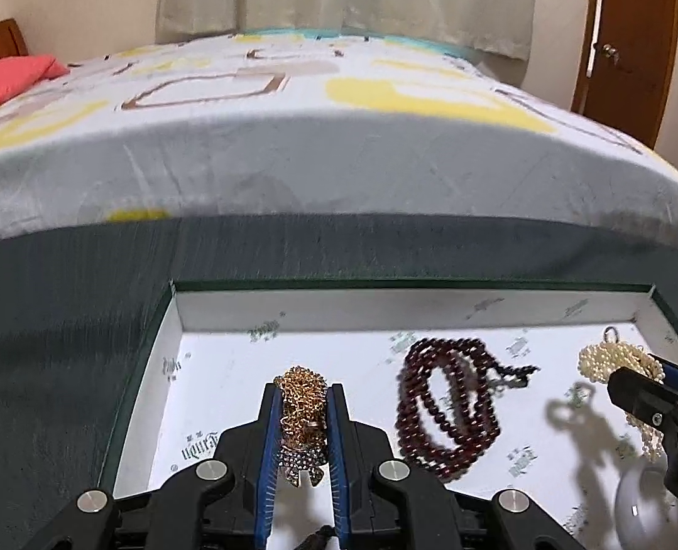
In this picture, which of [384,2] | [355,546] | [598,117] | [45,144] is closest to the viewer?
[355,546]

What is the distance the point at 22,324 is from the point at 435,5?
5.742ft

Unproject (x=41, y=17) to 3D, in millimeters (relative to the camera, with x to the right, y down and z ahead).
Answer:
(-1395, -1315, 1146)

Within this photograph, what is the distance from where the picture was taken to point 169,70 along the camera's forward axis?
0.66m

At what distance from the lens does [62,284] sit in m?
0.24

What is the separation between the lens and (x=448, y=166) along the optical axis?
0.35m

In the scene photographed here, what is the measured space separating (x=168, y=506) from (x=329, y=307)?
5.97 inches

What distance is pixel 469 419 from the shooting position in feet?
0.54

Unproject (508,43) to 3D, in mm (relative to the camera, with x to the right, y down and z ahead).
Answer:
(808, -1082, 1446)

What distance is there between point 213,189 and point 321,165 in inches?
4.03

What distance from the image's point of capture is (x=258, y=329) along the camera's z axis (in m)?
0.21

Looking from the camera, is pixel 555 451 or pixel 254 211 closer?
pixel 555 451

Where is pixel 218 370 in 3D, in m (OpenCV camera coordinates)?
(-0.061, 0.048, 0.185)

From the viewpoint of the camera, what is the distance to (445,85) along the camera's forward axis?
51.8 cm

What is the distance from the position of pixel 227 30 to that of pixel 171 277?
157.7cm

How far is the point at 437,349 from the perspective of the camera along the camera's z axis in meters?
0.19

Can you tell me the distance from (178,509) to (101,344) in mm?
183

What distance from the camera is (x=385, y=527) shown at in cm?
6.0

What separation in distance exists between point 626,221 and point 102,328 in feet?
1.81

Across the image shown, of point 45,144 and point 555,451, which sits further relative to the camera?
point 45,144

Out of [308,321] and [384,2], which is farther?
[384,2]

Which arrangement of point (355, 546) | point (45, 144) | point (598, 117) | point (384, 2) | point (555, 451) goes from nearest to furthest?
1. point (355, 546)
2. point (555, 451)
3. point (45, 144)
4. point (384, 2)
5. point (598, 117)

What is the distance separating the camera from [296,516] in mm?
131
